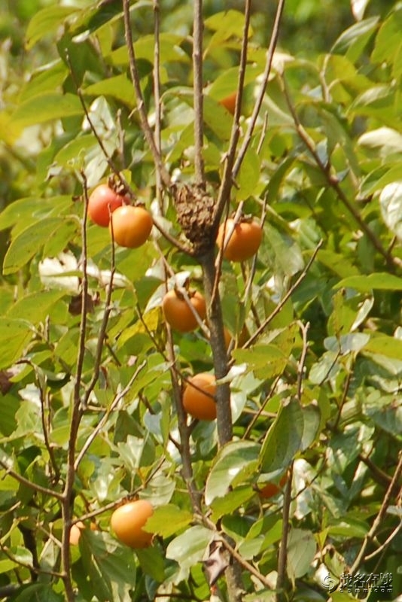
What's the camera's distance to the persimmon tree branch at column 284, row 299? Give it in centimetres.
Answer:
About 194 cm.
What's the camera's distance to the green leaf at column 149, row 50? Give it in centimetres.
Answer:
About 236 cm.
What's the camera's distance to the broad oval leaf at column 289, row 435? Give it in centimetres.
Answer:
About 184 cm.
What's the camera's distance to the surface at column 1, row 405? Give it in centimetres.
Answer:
About 223 cm.
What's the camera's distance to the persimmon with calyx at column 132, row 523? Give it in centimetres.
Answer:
About 194 cm.
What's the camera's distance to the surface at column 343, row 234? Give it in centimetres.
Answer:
About 243 cm.
